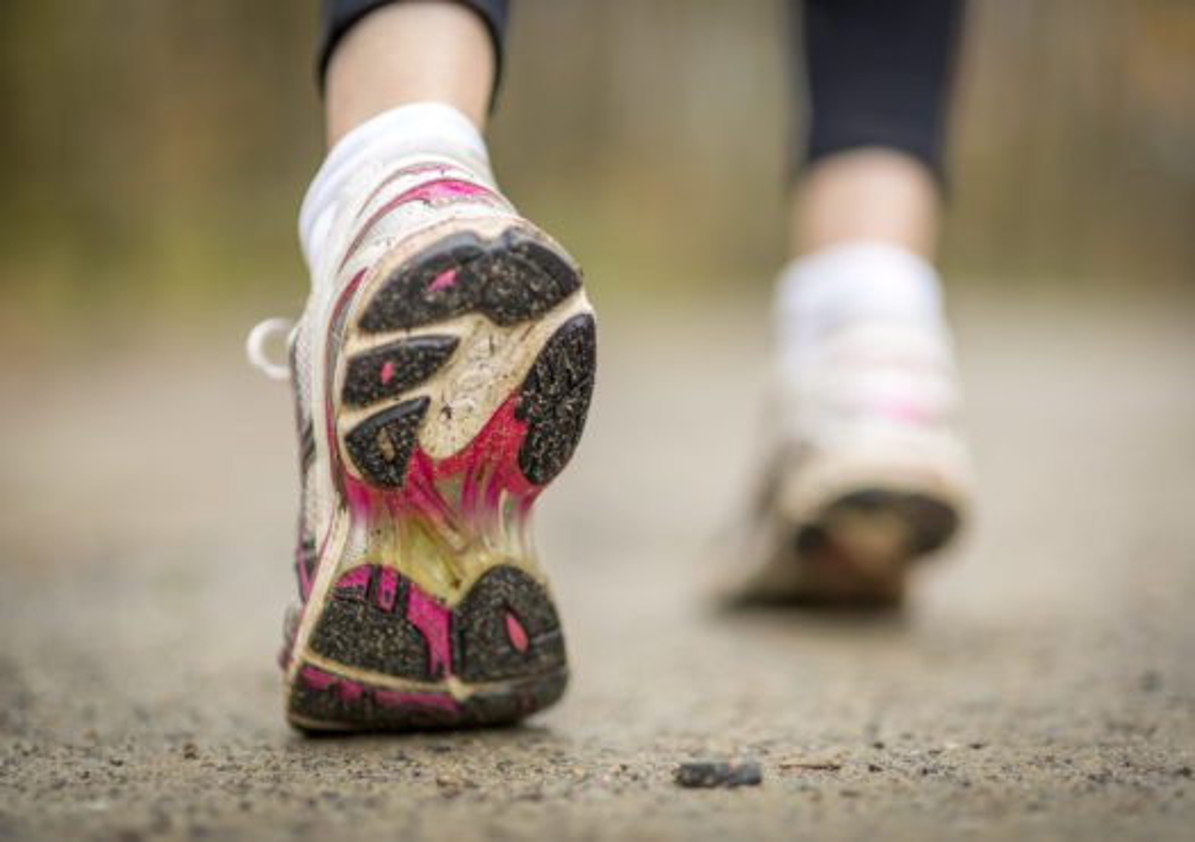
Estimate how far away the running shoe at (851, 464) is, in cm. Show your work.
Edge pixels: (851, 322), (851, 607)
Actual size across the view ≈ 10.7 cm
Size in the image = 607 − 322 = 285 px
Focal length ≈ 4730 px
Distance = focal length × actual size / size in the image = 4730 × 10.7 / 285 = 177.6 cm
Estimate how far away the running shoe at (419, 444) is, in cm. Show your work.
Edge pixels: (444, 159), (427, 729)
Actual size across the view ≈ 18.3 cm
Size in the image = √((444 − 427)² + (729 − 159)²) = 570 px
Distance = focal length × actual size / size in the image = 4730 × 18.3 / 570 = 151.9 cm
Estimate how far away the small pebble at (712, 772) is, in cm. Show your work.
Edge pixels: (673, 774), (762, 774)
Actual size across the view ≈ 2.8 cm
Size in the image = 762 − 673 = 89 px
Distance = focal length × actual size / size in the image = 4730 × 2.8 / 89 = 148.8 cm
